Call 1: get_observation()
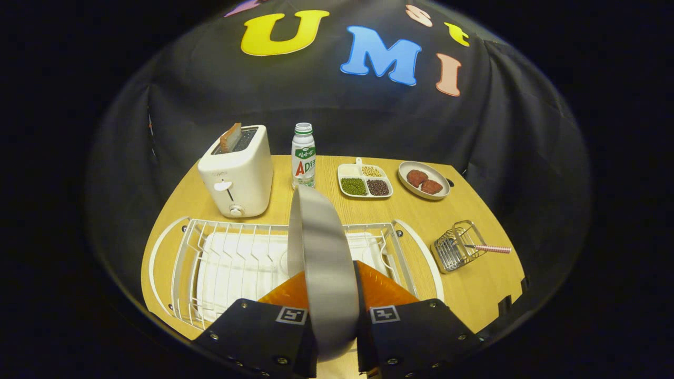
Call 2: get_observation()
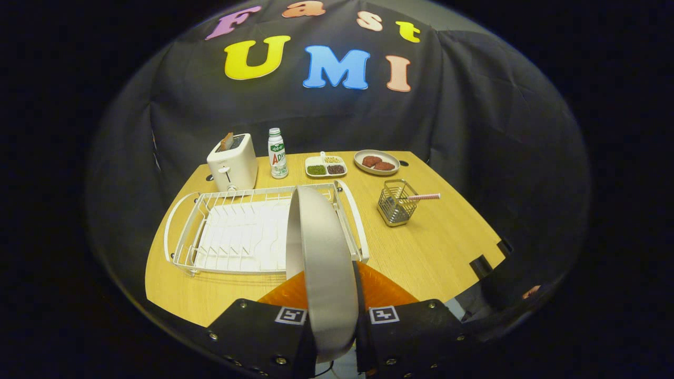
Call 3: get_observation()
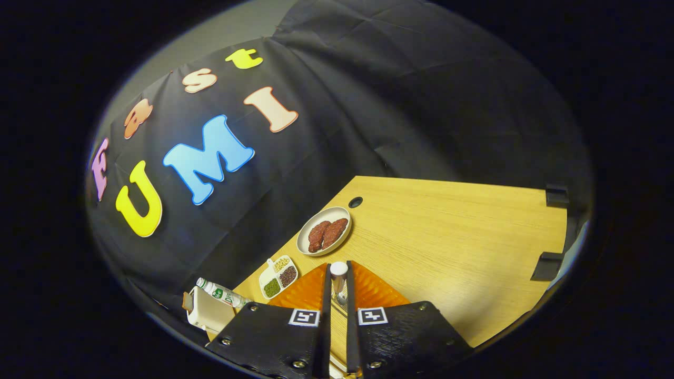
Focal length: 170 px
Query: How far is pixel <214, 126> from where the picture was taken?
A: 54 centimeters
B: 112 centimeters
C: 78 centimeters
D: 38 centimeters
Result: A: 54 centimeters
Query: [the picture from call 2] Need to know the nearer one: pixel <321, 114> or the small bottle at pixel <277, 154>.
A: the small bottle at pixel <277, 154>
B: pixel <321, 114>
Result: A: the small bottle at pixel <277, 154>
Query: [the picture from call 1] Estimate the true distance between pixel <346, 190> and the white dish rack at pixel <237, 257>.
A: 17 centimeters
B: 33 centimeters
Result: B: 33 centimeters
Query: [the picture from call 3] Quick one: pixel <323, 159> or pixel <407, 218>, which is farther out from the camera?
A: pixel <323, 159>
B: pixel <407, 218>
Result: A: pixel <323, 159>
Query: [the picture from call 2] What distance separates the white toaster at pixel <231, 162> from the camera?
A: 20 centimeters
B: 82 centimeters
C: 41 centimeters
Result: C: 41 centimeters
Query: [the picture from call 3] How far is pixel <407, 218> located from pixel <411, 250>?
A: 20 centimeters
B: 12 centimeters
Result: B: 12 centimeters
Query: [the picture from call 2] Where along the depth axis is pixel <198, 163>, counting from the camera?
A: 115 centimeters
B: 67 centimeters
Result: B: 67 centimeters
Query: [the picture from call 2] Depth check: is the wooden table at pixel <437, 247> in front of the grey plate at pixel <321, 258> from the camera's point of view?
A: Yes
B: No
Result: B: No
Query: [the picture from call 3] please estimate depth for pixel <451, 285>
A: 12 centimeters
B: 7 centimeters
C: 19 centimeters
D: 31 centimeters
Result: C: 19 centimeters
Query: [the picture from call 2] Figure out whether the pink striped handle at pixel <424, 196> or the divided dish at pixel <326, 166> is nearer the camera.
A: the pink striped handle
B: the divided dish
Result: A: the pink striped handle
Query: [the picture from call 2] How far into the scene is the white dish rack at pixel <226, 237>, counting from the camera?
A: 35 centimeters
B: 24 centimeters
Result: A: 35 centimeters
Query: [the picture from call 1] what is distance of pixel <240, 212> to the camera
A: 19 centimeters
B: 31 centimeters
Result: B: 31 centimeters
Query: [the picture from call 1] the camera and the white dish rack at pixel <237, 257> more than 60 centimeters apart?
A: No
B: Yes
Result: A: No
